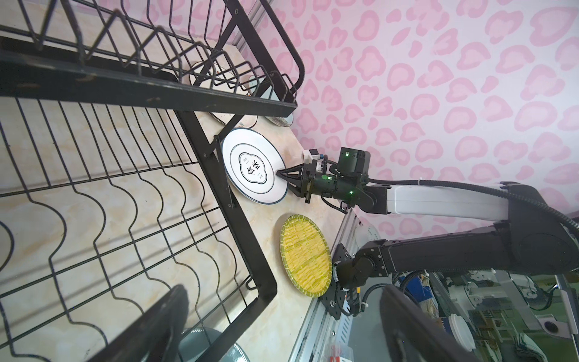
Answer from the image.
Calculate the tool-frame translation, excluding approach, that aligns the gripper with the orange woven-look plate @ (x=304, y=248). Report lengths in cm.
right 6.1, then down 27.5

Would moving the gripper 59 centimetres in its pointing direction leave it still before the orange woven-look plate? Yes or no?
No.

